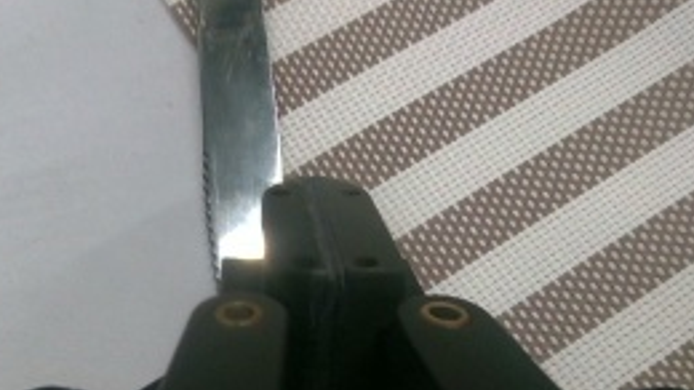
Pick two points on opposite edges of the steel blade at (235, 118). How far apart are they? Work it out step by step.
Physical span ≈ 1.4 cm
Edges: (204, 120), (276, 117)
Span in the image = √((276 - 204)² + (120 - 117)²) = 72 px
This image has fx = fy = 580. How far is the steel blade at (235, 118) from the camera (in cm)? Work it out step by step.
Depth = focal length × physical span / span in the image = 580 × 1.4 / 72 = 11.3 cm
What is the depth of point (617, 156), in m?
0.116
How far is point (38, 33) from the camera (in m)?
0.122
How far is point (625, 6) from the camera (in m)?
0.123
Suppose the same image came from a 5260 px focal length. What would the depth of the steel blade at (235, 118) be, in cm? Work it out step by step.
Depth = focal length × physical span / span in the image = 5260 × 1.4 / 72 = 102.3 cm
